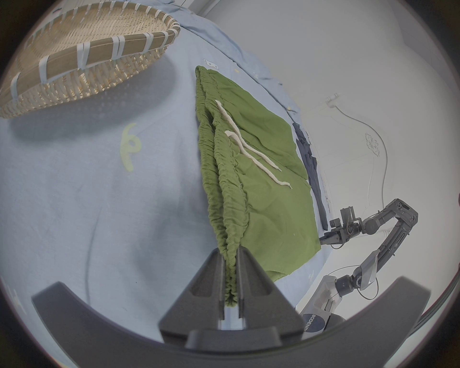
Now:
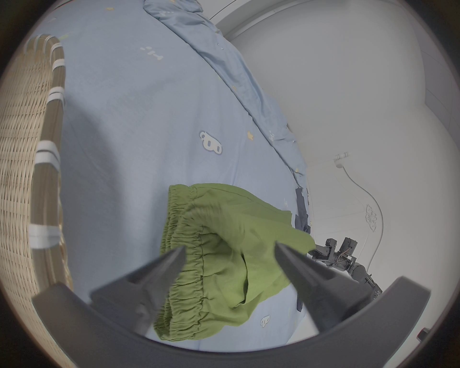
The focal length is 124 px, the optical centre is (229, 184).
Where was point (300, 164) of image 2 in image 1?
[290, 103]
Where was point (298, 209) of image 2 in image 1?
[298, 136]
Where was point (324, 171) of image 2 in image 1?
[318, 114]
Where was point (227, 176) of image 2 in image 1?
hidden
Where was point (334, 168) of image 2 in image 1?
[327, 109]
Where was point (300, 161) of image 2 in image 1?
[290, 100]
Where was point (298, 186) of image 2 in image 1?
[294, 122]
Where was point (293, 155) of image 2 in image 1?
[281, 93]
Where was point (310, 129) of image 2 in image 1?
[298, 82]
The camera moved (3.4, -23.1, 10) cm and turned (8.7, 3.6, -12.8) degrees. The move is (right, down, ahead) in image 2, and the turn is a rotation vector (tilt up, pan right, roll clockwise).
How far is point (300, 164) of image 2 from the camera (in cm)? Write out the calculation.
Same point in image 1: (290, 103)
Lens distortion: too large to triangulate
Depth: about 75.1 cm
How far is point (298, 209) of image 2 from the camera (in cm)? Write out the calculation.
Same point in image 1: (298, 136)
Lens distortion: too large to triangulate
Depth: about 66.0 cm
